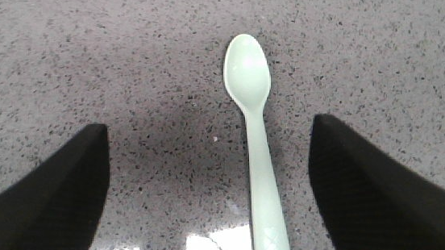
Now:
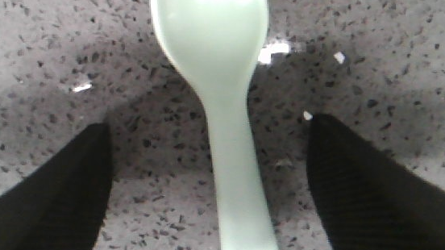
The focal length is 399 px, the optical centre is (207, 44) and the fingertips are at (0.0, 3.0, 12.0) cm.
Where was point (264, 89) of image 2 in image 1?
[268, 116]
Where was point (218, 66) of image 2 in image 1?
[249, 98]
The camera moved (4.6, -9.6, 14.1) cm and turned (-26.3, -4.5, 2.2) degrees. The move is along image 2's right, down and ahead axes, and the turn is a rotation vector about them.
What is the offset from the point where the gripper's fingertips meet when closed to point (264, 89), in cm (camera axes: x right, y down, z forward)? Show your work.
In image 1: (268, 116)
Lens distortion: small
With the camera's turn undone = (268, 116) rotated by (26.3, 4.5, -2.2) degrees = (302, -75)
Shift in y = -75 - 89 = -164 px
Pixels from centre = -75 - 44 = -119 px
Depth = (focal length · move down - pixels from centre · move ahead) / shift = (399 · (-9.6) - (-119) · 14.1) / (-164) = (-3830.4 - (-1677.9)) / (-164) = -2152.5 / (-164) = 13.1 cm
Right of the camera = (x - centre x) · depth / focal length = (264 - 207) · 13.1 / 399 = 1.9 cm
Down from the camera = (y - centre y) · depth / focal length = (89 - 44) · 13.1 / 399 = 1.5 cm
Offset = (right, down, depth) - fingertips = (1.9, 1.5, 13.1) - (0.0, 3.0, 12.0) = (1.9, -1.5, 1.1) cm
Is that point where the fingertips would close? no
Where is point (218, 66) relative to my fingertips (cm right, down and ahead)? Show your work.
In image 1: (249, 98)
Lens distortion: small
With the camera's turn undone = (249, 98) rotated by (26.3, 4.5, -2.2) degrees = (283, -93)
Shift in y = -93 - 66 = -159 px
Pixels from centre = -93 - 44 = -137 px
Depth = (focal length · move down - pixels from centre · move ahead) / shift = (399 · (-9.6) - (-137) · 14.1) / (-159) = (-3830.4 - (-1931.7)) / (-159) = -1898.7 / (-159) = 11.9 cm
Right of the camera = (x - centre x) · depth / focal length = (218 - 207) · 11.9 / 399 = 0.3 cm
Down from the camera = (y - centre y) · depth / focal length = (66 - 44) · 11.9 / 399 = 0.7 cm
Offset = (right, down, depth) - fingertips = (0.3, 0.7, 11.9) - (0.0, 3.0, 12.0) = (0.3, -2.3, -0.1) cm
Is that point where the fingertips would close? no
